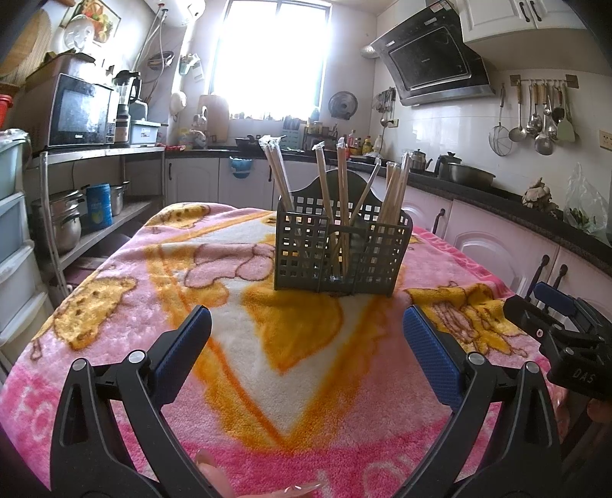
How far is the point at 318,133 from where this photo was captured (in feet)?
6.68

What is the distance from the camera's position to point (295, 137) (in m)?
2.08

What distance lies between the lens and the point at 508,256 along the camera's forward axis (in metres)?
0.43

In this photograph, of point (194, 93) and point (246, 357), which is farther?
point (194, 93)

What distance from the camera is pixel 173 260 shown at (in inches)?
13.52

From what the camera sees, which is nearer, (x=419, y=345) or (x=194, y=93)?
(x=419, y=345)

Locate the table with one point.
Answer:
(115,307)

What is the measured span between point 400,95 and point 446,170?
88.9cm

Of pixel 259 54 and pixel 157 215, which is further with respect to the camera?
pixel 259 54

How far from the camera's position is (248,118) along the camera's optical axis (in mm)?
1957

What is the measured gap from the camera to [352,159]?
4.876 feet

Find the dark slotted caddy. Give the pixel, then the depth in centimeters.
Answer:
(340, 249), 30.2 centimeters

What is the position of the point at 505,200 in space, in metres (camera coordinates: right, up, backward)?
(0.484, 0.106, -0.412)

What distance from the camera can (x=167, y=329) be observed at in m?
0.21

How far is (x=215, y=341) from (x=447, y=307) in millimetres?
319

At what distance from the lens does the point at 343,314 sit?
0.907ft

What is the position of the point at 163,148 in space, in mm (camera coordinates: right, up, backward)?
(-983, 664, -1327)

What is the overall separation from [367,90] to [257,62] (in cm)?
116.7

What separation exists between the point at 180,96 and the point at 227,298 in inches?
80.69
